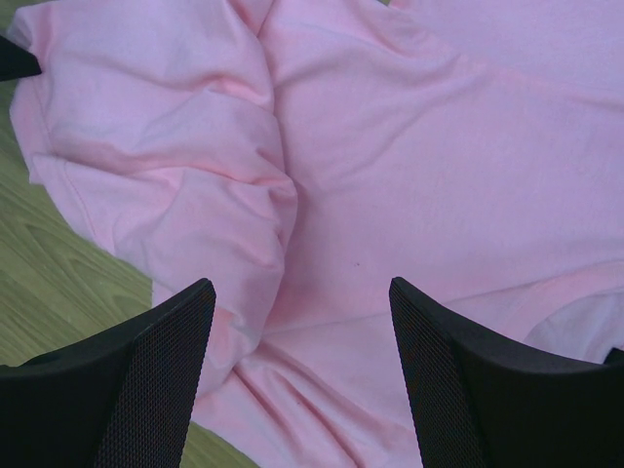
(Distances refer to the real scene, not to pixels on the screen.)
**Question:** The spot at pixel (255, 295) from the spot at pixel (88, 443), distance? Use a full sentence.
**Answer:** Between the spot at pixel (255, 295) and the spot at pixel (88, 443), the distance is 16.2cm.

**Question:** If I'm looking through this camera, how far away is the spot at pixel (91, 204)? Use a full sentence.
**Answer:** The spot at pixel (91, 204) has a depth from the camera of 27.1cm.

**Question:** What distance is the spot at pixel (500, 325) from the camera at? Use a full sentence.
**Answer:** Along the camera's viewing axis, the spot at pixel (500, 325) is 25.7cm out.

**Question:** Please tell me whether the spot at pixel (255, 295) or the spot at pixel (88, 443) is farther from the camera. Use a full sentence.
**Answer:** Between the spot at pixel (88, 443) and the spot at pixel (255, 295), the one that lies farther from the camera is the spot at pixel (255, 295).

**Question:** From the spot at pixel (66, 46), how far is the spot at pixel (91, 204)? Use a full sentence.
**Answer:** The spot at pixel (91, 204) lies at a distance from the spot at pixel (66, 46) of about 11.7cm.

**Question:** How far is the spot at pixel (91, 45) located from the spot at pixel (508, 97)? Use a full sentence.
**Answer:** The distance separating the spot at pixel (91, 45) and the spot at pixel (508, 97) is roughly 28.8cm.

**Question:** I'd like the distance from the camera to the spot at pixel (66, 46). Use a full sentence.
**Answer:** In camera coordinates, the spot at pixel (66, 46) has a depth of 27.5cm.

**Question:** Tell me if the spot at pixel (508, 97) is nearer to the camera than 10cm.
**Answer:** no

